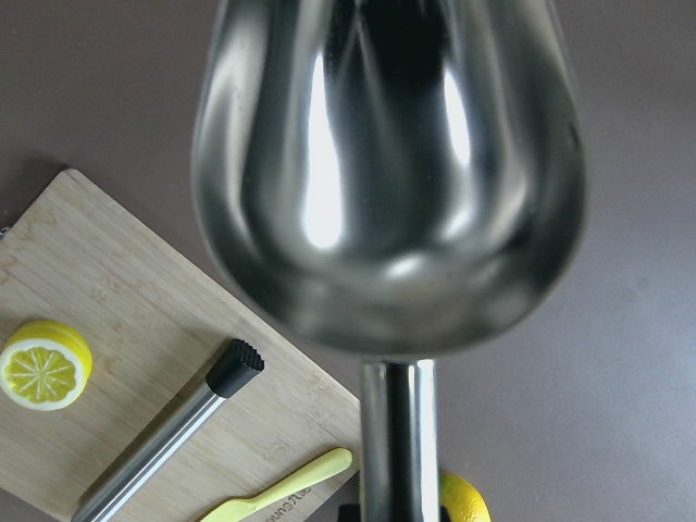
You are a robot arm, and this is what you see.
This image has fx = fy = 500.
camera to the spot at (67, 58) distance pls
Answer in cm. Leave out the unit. 33.3
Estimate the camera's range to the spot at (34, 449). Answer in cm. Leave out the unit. 38.9
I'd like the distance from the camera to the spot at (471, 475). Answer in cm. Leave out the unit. 47.6
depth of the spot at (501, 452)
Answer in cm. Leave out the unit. 47.4
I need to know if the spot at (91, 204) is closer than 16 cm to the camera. no
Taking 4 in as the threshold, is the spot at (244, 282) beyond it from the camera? yes
